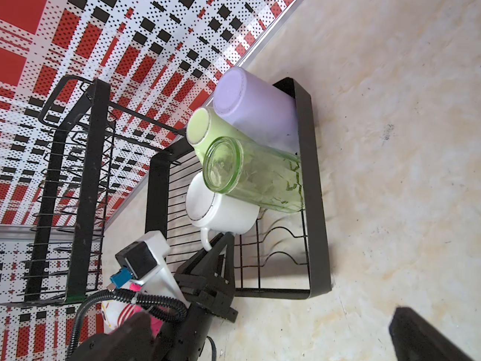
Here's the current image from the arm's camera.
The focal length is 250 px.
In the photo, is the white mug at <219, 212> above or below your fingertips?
above

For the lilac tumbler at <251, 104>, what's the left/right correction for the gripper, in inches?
1.0 to the left

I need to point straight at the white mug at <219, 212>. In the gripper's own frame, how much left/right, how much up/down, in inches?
2.9 to the left, 3.8 down

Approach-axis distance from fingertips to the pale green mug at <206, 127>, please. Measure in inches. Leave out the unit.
12.0

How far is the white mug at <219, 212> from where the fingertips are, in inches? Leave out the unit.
10.5

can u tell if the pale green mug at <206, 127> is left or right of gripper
left

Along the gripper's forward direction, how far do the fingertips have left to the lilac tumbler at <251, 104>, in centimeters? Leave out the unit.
25.3

